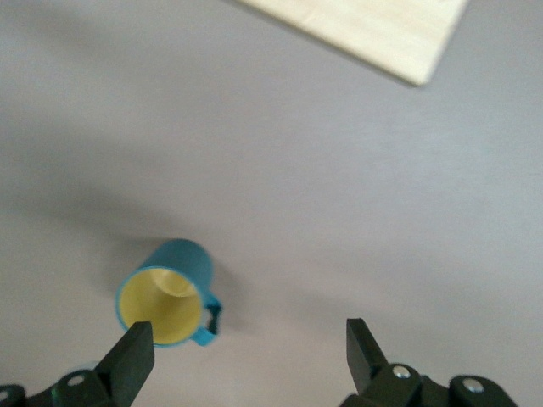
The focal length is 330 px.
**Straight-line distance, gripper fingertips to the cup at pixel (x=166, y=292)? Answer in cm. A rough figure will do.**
~24 centimeters

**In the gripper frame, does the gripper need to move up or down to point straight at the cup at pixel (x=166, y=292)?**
down

